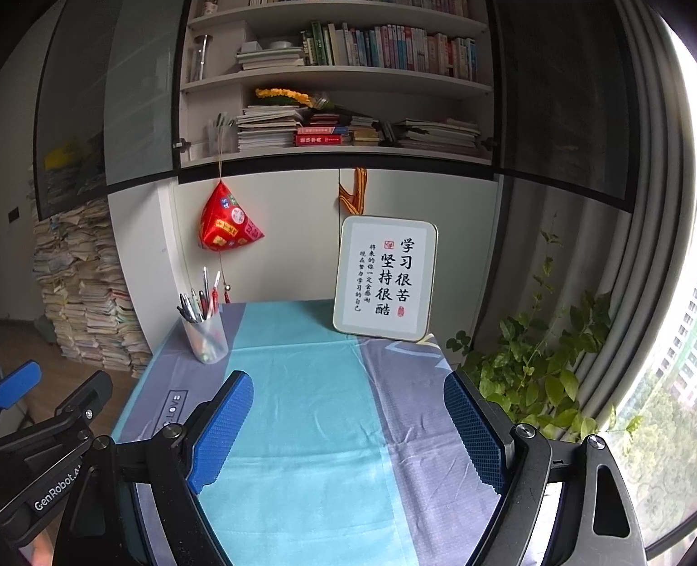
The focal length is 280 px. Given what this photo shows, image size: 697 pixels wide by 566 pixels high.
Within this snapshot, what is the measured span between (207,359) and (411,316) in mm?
406

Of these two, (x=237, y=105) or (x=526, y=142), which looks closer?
(x=526, y=142)

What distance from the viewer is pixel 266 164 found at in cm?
74.8

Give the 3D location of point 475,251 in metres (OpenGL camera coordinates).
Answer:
(0.443, 0.116, -0.903)

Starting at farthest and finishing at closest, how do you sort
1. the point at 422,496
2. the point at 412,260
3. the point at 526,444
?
1. the point at 412,260
2. the point at 422,496
3. the point at 526,444

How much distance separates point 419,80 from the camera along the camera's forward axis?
2.322ft

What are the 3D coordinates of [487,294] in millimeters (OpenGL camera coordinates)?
(552, -43, -1012)

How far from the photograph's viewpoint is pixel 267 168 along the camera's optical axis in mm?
753

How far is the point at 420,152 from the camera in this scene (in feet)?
2.504

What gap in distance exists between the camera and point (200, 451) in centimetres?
6.2

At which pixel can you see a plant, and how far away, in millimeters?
[533,373], 540 millimeters

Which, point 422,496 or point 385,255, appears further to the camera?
point 385,255

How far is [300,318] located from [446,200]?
575mm

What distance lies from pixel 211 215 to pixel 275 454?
0.602 metres

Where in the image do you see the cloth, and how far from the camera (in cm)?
(316, 396), 41.7 cm

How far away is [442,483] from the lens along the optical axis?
270mm

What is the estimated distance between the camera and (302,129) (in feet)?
2.345

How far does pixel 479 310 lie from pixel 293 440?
899 mm

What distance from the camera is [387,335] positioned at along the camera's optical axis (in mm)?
552
